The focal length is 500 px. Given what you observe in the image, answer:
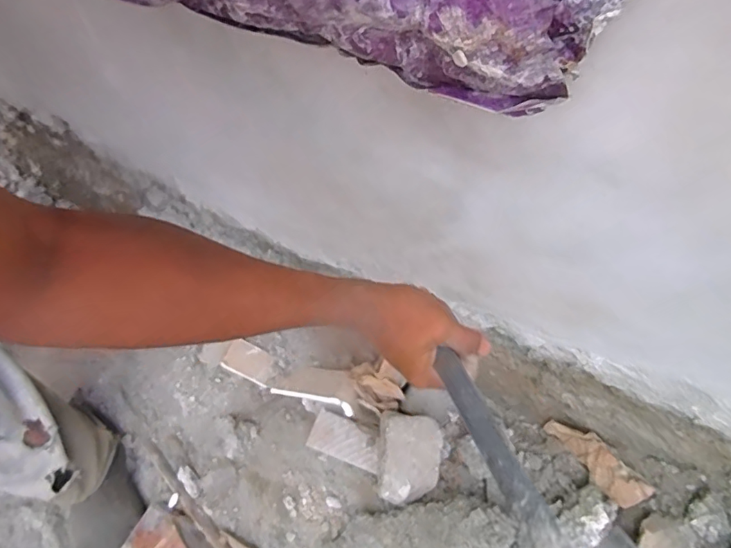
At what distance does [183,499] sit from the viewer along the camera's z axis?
0.734 metres

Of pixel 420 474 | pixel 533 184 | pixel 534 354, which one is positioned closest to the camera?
pixel 533 184

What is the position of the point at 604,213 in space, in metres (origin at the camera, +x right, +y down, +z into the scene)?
(0.187, -0.047, 0.390)

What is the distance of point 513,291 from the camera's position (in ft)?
1.716

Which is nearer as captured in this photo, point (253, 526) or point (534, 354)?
point (534, 354)

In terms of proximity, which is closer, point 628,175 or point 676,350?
point 628,175

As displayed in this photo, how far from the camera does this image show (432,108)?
391 mm

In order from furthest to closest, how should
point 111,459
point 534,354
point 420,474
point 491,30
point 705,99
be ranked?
point 111,459 → point 420,474 → point 534,354 → point 705,99 → point 491,30

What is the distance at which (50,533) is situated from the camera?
72.7cm

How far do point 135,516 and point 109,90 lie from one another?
1.970 ft

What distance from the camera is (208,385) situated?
2.694 ft

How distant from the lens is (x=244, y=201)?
65.6 cm

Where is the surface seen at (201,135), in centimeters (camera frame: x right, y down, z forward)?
(-19.3, -16.3, 58.6)

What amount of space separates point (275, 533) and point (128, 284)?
20.29 inches

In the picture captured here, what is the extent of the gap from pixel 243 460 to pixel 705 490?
609mm

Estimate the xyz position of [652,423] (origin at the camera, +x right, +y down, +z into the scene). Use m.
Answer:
(0.355, 0.185, 0.617)

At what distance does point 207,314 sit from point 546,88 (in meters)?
0.262

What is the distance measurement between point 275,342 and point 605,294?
0.530 metres

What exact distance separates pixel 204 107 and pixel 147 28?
9.0cm

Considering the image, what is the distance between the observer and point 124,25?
0.509 metres

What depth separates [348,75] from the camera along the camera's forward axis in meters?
0.405

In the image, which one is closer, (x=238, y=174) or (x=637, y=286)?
(x=637, y=286)

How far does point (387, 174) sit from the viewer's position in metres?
0.479
